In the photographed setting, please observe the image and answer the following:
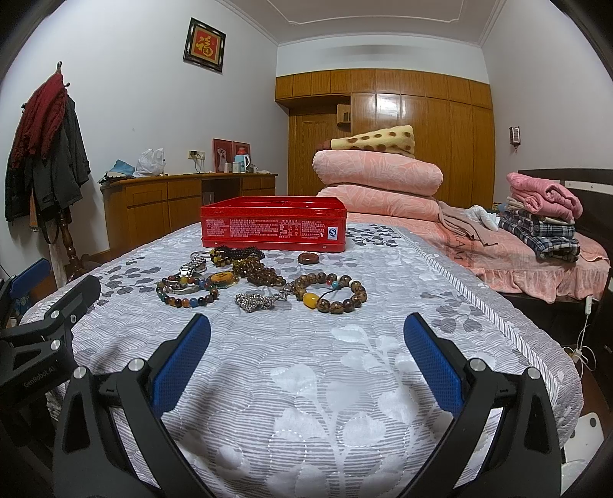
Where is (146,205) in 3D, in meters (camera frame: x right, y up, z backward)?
(-1.162, 0.326, -1.389)

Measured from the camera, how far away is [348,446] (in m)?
0.080

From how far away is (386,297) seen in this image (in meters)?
0.230

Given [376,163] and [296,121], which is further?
[296,121]

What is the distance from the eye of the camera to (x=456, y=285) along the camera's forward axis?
0.247m

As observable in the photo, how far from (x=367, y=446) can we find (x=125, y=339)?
7.11 inches

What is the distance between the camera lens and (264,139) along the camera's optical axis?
3.424 m

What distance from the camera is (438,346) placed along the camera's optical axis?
78 mm

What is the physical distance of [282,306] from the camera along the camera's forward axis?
0.701 ft

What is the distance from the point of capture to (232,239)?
37.4cm

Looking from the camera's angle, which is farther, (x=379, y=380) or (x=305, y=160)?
(x=305, y=160)

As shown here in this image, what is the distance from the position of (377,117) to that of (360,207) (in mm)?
2722

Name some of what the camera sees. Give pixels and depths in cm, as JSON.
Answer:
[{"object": "grey leaf-patterned quilt", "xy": [345, 383], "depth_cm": 11.8}, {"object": "glossy wooden built-in wardrobe", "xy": [422, 130], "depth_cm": 282.6}]

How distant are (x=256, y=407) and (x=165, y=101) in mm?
2606

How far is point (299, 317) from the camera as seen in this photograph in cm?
19.4

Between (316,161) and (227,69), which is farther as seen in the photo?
(227,69)

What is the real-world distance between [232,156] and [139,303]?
3.051 metres

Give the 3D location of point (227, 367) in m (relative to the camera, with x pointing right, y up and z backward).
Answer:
(-0.050, -0.073, -0.128)
